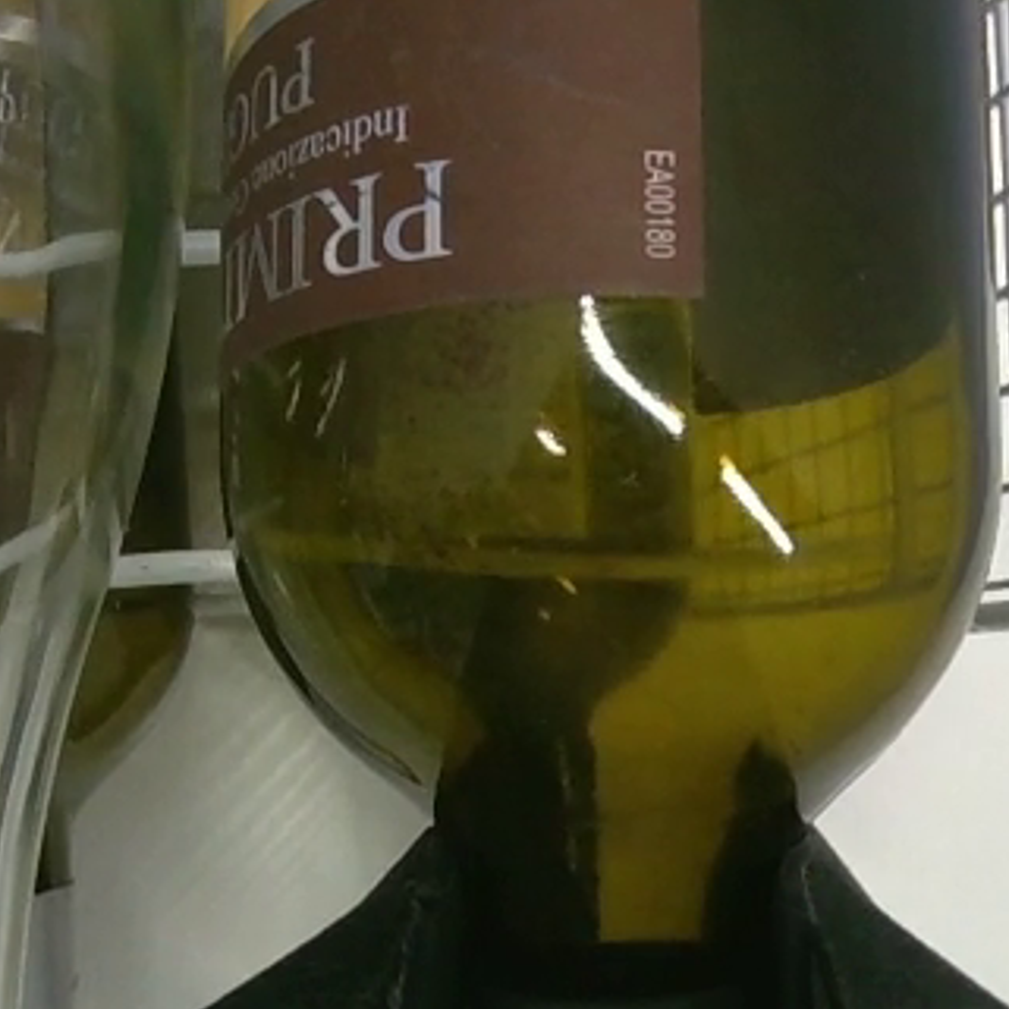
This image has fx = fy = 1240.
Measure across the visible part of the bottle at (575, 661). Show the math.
Actual span ≈ 6.3 cm
Endpoints: (284, 661), (944, 661)
Apparent span = 944 − 284 = 660 px
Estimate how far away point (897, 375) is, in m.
0.107
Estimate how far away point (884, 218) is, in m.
0.105
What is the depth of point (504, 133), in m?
0.097
